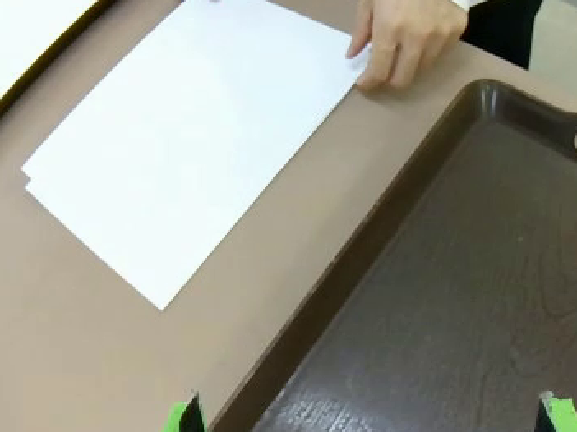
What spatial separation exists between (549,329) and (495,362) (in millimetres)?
45

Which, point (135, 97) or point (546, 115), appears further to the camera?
point (135, 97)

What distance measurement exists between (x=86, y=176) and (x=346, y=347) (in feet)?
1.080

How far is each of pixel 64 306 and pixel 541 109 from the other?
45.9cm

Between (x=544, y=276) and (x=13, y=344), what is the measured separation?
0.485 metres

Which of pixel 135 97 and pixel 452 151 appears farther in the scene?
pixel 135 97

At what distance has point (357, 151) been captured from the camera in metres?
0.501

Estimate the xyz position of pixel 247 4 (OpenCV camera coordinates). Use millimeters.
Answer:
(-48, -231, 628)

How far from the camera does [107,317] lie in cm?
51.7

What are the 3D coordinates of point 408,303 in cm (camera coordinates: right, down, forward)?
(8.8, 6.4, 43.1)

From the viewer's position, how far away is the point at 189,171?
0.553 metres

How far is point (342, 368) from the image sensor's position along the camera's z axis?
426 mm

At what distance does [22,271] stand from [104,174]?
0.133 m

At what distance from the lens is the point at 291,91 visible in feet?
1.814

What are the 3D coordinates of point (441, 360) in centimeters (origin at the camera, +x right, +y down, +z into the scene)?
(10.6, 10.2, 40.4)

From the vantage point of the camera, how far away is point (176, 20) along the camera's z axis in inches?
25.82

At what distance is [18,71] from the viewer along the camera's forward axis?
670 mm

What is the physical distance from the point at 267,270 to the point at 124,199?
0.573 feet

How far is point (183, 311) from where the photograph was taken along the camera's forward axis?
493mm

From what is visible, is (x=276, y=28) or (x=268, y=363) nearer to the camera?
(x=268, y=363)

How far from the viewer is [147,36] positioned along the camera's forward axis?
0.662 m
